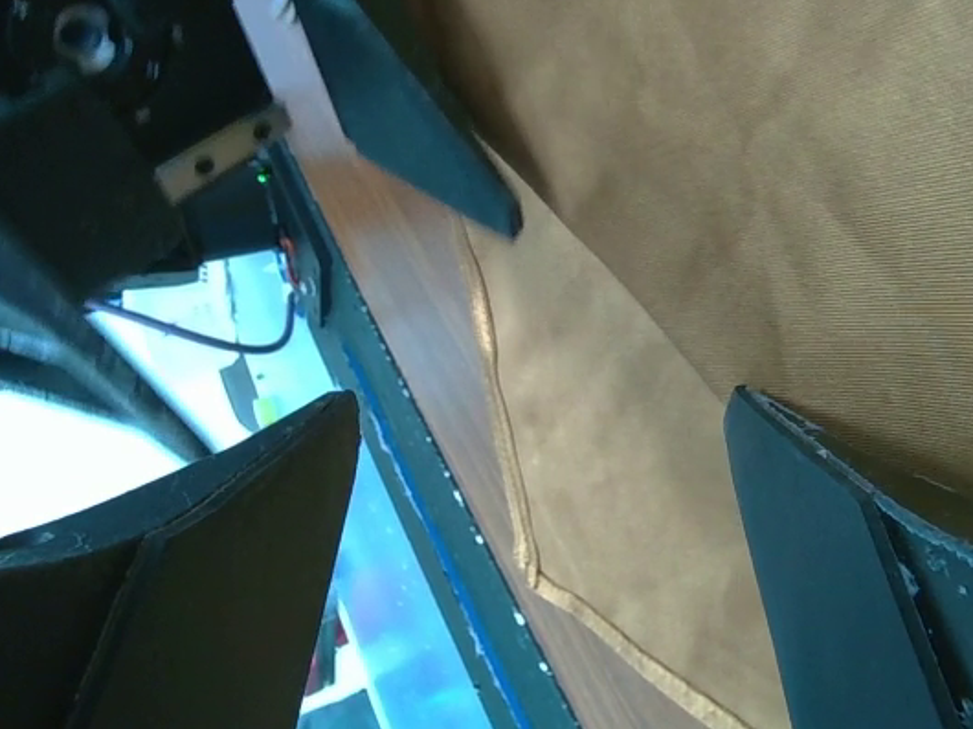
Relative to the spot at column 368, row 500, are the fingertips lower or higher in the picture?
higher
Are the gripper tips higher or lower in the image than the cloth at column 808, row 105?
lower
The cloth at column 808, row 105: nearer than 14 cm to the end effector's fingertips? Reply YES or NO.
YES
